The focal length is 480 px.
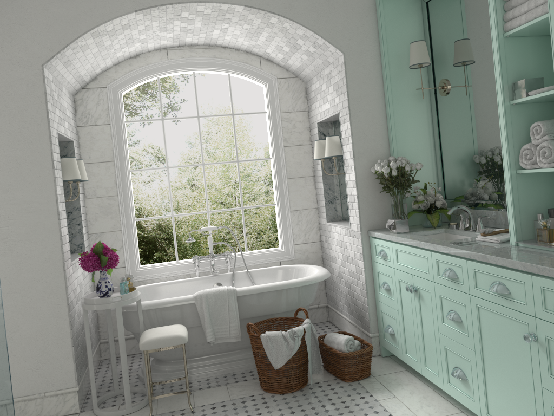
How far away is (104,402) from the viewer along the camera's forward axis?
3.94 m

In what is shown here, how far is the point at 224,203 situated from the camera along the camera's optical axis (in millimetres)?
10363

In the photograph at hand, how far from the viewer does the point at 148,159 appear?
395 inches

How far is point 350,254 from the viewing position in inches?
182

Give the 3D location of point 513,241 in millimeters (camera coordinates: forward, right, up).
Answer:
(2903, 1434, -324)

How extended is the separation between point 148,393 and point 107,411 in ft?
1.33

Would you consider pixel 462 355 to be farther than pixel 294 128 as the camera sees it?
No

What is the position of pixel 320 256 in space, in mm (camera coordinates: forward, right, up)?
(5500, 500, -787)

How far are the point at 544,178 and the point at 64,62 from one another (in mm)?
3710

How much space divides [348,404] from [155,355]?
5.85 ft

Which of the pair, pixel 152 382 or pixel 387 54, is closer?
pixel 152 382

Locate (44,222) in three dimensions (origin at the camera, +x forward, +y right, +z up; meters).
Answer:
(3.74, -1.81, -0.27)

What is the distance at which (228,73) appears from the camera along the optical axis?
5.30m

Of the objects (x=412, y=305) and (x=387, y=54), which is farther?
(x=387, y=54)

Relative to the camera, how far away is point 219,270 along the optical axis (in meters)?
5.24

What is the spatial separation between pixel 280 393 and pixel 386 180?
76.1 inches

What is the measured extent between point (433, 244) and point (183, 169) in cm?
760

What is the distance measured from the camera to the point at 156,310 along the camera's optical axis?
13.4 ft

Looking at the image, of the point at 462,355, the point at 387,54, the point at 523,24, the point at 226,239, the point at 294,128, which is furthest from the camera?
the point at 226,239

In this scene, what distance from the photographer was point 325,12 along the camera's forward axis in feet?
14.0

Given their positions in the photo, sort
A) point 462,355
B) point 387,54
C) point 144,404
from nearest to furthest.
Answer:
point 462,355 → point 144,404 → point 387,54

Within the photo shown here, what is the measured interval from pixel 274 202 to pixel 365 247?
6.34m

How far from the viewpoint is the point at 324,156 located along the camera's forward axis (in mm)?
4954
